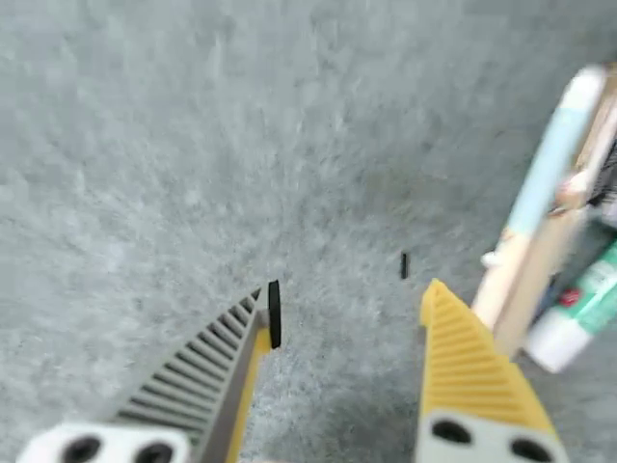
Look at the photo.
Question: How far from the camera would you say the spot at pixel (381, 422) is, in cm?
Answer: 20.4 centimetres

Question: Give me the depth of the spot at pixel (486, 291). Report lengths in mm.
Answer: 181 millimetres

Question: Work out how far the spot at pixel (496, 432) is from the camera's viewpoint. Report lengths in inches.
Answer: 2.9 inches

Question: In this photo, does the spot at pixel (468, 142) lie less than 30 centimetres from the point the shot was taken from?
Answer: yes

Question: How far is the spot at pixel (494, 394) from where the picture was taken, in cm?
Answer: 8.7 centimetres

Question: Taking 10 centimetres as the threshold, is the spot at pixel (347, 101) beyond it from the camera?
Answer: yes

